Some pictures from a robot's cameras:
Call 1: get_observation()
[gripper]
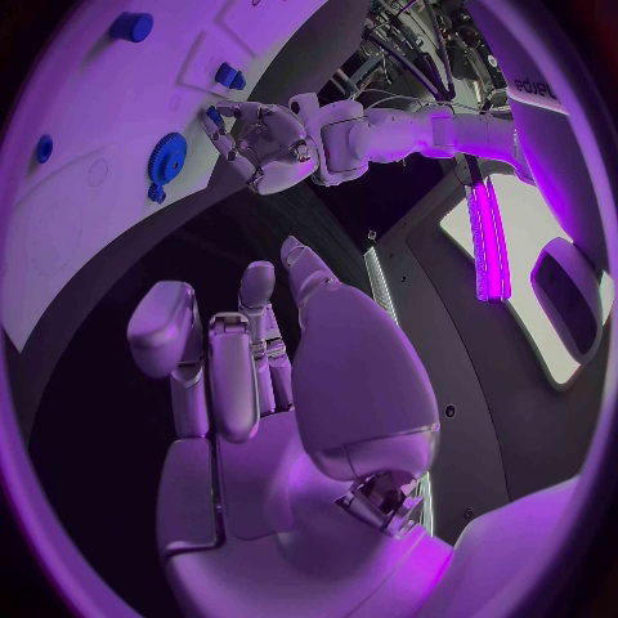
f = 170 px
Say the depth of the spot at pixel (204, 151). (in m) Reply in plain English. 0.264 metres or so.
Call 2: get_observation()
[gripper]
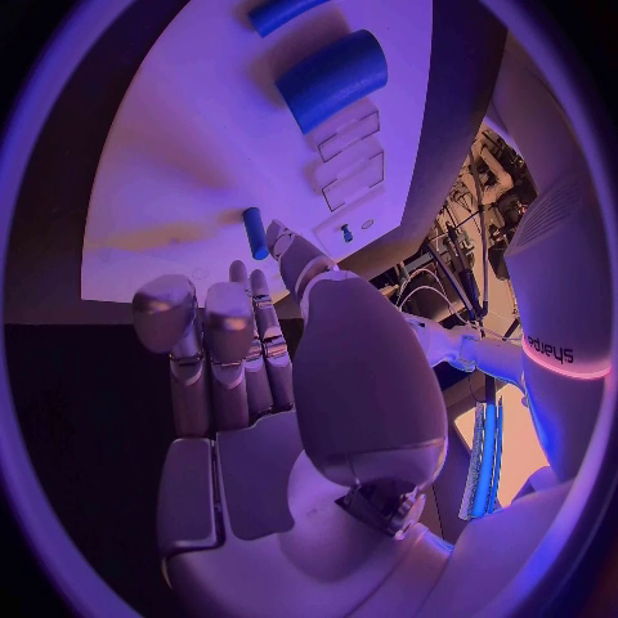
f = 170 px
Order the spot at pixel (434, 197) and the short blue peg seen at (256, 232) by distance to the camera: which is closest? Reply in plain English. The short blue peg seen at (256, 232), I think.
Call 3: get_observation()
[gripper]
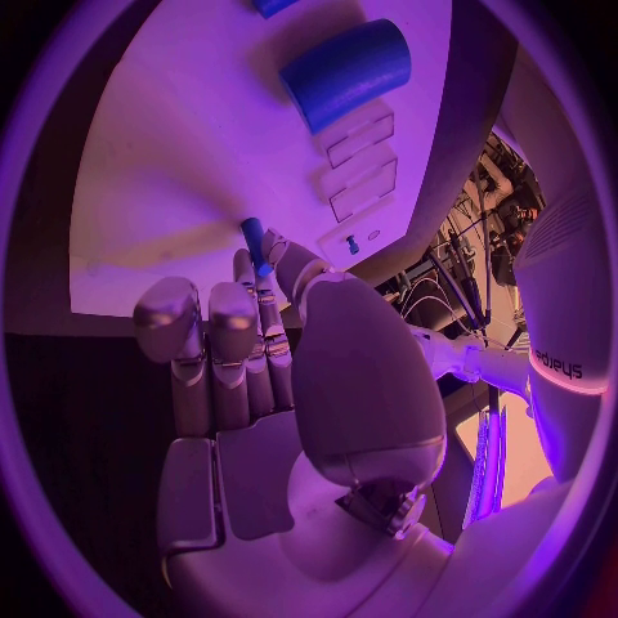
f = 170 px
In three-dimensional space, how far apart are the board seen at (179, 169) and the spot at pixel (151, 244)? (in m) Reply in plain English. Roughly 0.064 metres in a straight line.
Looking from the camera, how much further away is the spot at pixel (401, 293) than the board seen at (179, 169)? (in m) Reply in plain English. Roughly 1.352 metres farther from the camera.
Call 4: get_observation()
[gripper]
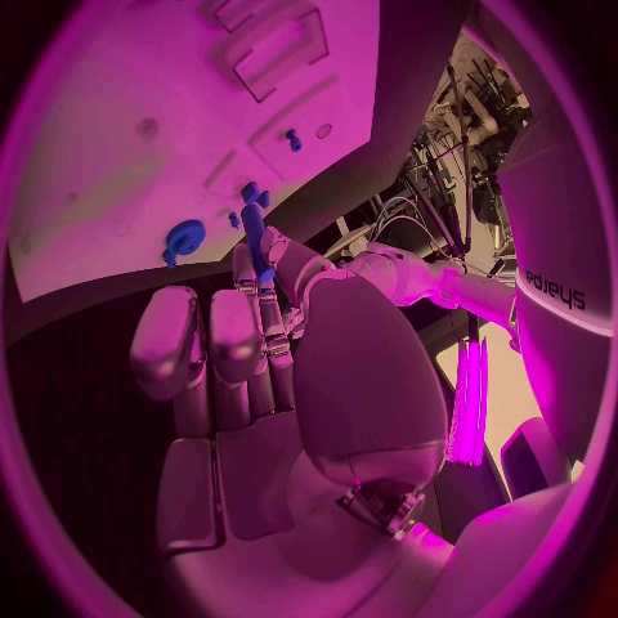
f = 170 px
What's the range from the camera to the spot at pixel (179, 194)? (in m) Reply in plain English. I'd say 0.152 metres.
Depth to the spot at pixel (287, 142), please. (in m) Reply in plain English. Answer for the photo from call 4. Maybe 0.172 metres.
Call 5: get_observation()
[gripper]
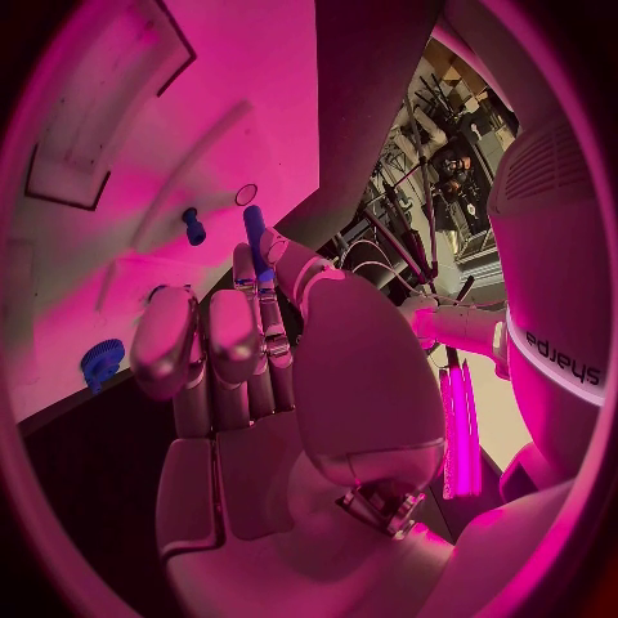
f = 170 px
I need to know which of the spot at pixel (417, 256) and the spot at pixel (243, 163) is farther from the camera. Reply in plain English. The spot at pixel (417, 256), by depth.
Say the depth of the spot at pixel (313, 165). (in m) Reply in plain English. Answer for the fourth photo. Around 0.250 metres.
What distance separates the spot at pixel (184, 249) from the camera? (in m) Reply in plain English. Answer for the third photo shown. Depth: 0.133 metres.
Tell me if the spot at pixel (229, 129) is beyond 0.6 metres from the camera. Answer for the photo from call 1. No
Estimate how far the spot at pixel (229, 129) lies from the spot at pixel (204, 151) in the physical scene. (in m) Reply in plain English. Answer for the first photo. About 0.081 metres, straight-line.
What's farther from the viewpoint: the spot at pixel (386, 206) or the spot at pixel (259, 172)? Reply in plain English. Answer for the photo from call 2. It would be the spot at pixel (386, 206).
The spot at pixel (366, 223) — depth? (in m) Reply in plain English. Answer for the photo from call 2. The spot at pixel (366, 223) sits about 0.257 metres away.
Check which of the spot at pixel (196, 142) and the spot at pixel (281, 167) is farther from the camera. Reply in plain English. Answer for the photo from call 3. The spot at pixel (281, 167) sits farther back.
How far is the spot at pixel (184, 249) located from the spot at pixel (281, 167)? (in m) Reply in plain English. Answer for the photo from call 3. Best guess: 0.103 metres.
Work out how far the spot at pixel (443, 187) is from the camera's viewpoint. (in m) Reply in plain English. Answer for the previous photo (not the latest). I'd estimate 0.512 metres.
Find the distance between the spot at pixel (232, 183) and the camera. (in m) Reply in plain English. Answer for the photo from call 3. Its depth is about 0.105 metres.
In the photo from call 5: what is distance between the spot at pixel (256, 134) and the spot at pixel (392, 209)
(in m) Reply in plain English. That's roughly 0.781 metres.
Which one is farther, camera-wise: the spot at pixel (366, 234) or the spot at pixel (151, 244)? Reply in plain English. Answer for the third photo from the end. The spot at pixel (366, 234) is farther.
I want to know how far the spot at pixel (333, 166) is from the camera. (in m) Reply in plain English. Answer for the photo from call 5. Close to 0.204 metres.
